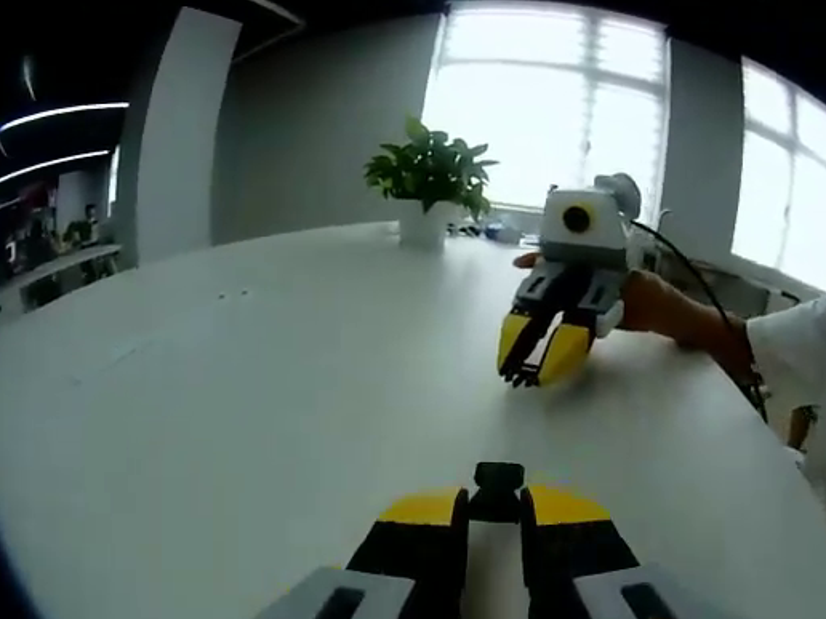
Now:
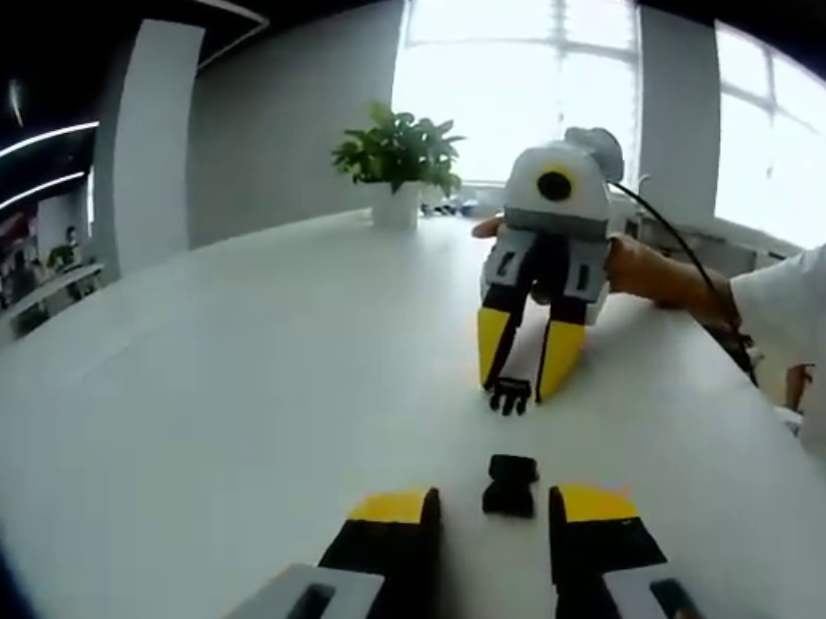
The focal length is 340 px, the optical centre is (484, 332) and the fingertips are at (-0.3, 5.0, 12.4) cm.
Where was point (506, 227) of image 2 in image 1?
[543, 260]
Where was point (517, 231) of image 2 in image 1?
[551, 262]
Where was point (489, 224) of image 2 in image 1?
[528, 257]
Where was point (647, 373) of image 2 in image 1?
[657, 397]
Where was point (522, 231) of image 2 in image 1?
[555, 262]
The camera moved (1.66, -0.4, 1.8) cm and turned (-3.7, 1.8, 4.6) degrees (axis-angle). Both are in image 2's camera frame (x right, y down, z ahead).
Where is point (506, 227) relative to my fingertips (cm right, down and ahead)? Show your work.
Same point in image 1: (543, 260)
Lens distortion: small
Without the rotation = (543, 260) rotated by (3.7, -1.8, -4.6) degrees = (526, 233)
Disparity in x = 526 - 506 = 20 px
Pixels from centre = 526 - 484 = 42 px
Depth = (focal length * move right - pixels from centre * move ahead) / disparity = (340 * 1.66 - 42 * 1.8) / 20 = (564.4 - 75.6) / 20 = 488.8 / 20 = 24.4 cm
Right of the camera: about 1.7 cm
Down from the camera: about -7.8 cm
From the fingertips = (right, down, depth) - fingertips = (1.7, -7.8, 24.4) - (-0.3, 5.0, 12.4) = (2.0, -12.8, 12.0) cm
Between the fingers? no
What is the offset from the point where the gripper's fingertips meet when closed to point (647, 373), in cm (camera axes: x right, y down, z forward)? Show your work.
Same point in image 1: (657, 397)
Lens distortion: too large to triangulate
Estimated depth: about 23.0 cm
Right of the camera: about 12.1 cm
Down from the camera: about 3.0 cm
From the fingertips = (right, down, depth) - fingertips = (12.1, 3.0, 23.0) - (-0.3, 5.0, 12.4) = (12.4, -2.0, 10.6) cm
Between the fingers? no
